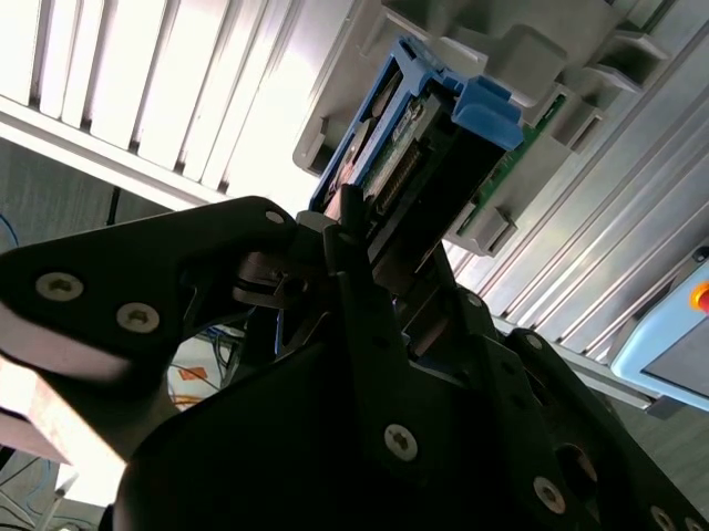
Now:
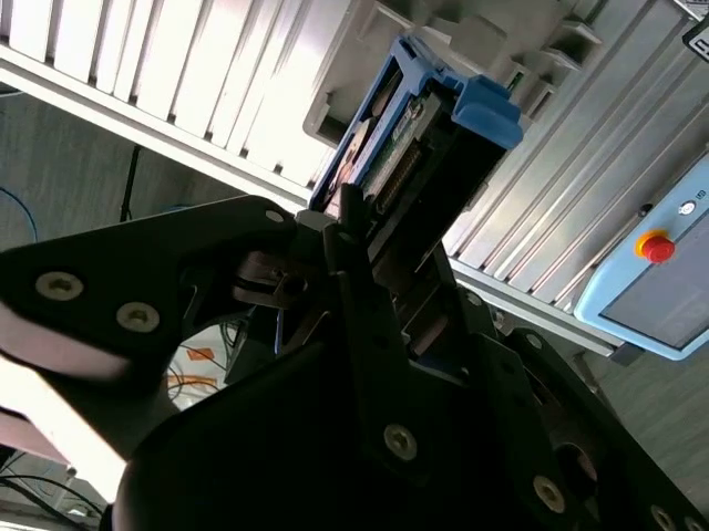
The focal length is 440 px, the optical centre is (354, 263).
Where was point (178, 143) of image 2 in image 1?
[145, 174]
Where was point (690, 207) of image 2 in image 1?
out of view
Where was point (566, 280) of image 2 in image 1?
[601, 328]
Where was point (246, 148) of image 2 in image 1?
[225, 181]
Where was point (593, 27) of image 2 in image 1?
[655, 37]
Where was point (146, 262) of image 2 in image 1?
on the gripper
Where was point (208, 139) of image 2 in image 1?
[179, 172]
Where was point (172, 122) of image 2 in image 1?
[135, 151]
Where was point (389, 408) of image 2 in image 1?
on the gripper
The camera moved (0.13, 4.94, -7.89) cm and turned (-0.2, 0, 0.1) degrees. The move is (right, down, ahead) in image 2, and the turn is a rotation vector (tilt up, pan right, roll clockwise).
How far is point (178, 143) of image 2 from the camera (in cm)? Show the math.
In image 1: (145, 174)
Lens distortion: small
With the camera's turn undone = (145, 174) rotated by (0.2, 0, -0.1) degrees = (145, 173)
Shift in x = 145 - 178 = -33 px
Pixels from centre = 145 - 354 = -209 px
Depth = (focal length * move right - pixels from centre * move ahead) / shift = (440 * 0.13 - (-209) * (-7.89)) / (-33) = (57.2 - 1649.01) / (-33) = -1591.81 / (-33) = 48.2 cm
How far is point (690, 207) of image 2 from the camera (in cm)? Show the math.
In image 1: out of view, so can't triangulate
Depth: about 46.2 cm
